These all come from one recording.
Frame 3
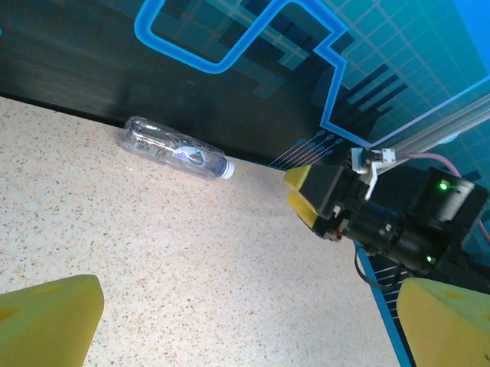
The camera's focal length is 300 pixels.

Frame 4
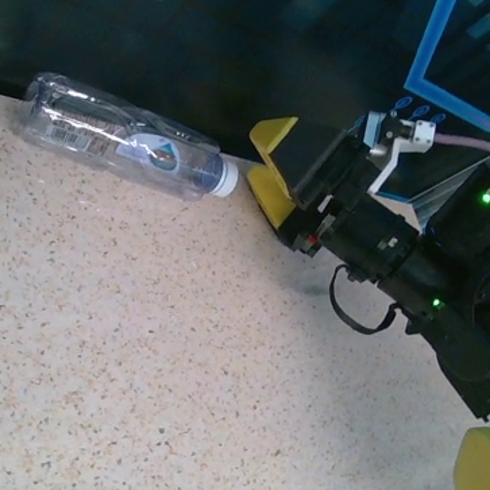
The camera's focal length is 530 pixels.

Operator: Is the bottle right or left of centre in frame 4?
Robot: Left
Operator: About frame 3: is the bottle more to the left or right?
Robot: Left
